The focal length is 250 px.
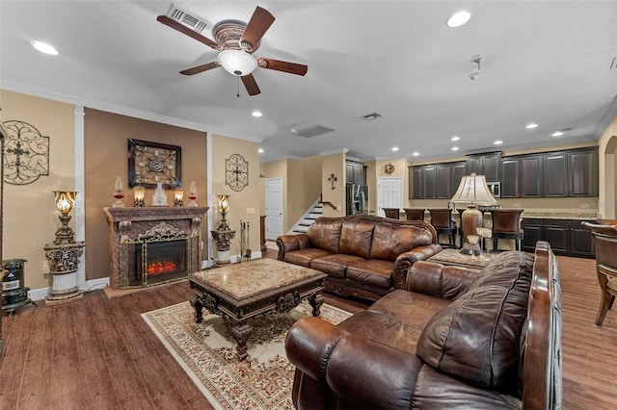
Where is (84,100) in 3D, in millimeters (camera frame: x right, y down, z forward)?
(-3067, -1431, 3428)

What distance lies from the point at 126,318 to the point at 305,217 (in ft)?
18.6

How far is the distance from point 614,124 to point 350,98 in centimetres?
430

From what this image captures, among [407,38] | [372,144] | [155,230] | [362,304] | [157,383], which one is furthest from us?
[372,144]

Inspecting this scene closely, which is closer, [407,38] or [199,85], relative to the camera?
[407,38]

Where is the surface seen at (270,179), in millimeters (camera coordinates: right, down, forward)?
(-1197, -803, 7875)

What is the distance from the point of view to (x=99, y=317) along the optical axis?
8.75 feet

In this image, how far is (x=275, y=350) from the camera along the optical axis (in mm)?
2047

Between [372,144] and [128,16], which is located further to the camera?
[372,144]

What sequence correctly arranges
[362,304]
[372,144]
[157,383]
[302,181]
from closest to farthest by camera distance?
1. [157,383]
2. [362,304]
3. [372,144]
4. [302,181]

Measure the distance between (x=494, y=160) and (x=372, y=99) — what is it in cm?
482

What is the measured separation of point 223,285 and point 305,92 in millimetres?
2524

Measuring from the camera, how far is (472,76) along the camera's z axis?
8.20ft

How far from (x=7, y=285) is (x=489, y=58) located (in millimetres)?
5597

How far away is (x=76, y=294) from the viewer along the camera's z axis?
124 inches

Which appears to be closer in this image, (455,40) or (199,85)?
(455,40)

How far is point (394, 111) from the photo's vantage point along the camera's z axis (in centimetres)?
393

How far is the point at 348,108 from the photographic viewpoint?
12.5 feet

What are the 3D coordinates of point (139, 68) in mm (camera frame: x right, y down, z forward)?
(-1799, -1451, 2664)

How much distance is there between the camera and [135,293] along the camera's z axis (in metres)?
3.38

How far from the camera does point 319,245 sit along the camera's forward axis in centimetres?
393

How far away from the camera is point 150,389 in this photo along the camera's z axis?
1640 mm

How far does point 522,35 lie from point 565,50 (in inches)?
24.1
